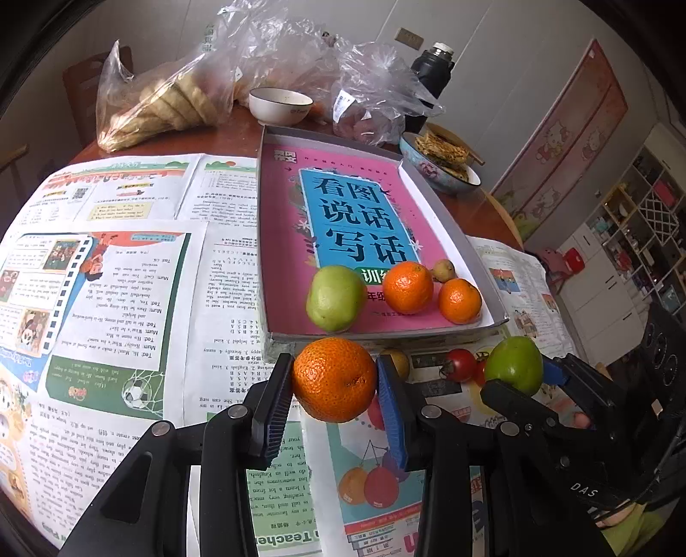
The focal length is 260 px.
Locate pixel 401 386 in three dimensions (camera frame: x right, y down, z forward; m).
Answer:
(0.024, 0.035, 0.093)

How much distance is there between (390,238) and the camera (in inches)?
10.79

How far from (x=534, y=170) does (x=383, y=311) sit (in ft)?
6.446

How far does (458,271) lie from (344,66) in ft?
1.353

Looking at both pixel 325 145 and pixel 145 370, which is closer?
pixel 145 370

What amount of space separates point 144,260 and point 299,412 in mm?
170

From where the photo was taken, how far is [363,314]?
204 mm

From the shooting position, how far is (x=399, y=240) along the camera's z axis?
0.277 meters

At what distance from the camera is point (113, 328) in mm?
136

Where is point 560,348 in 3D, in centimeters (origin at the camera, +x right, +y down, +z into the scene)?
(35.8, 8.9, 30.6)

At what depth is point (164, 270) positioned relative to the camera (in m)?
0.176

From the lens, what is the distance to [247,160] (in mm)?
299

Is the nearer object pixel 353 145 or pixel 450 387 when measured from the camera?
pixel 450 387

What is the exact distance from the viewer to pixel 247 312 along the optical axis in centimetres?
18.3

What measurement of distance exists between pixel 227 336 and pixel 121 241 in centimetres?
13.8

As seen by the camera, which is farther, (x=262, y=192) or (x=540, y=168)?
(x=540, y=168)

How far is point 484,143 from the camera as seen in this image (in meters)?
1.179

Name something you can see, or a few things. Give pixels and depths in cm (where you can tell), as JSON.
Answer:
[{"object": "black flask", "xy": [431, 77], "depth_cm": 44.9}, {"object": "green fruit", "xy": [337, 298], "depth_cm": 15.7}, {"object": "small brownish fruit", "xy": [443, 270], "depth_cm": 24.7}, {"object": "tomato", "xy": [460, 364], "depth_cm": 19.2}, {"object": "small brown fruit", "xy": [397, 362]}, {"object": "white bowl", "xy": [281, 105], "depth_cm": 32.9}]
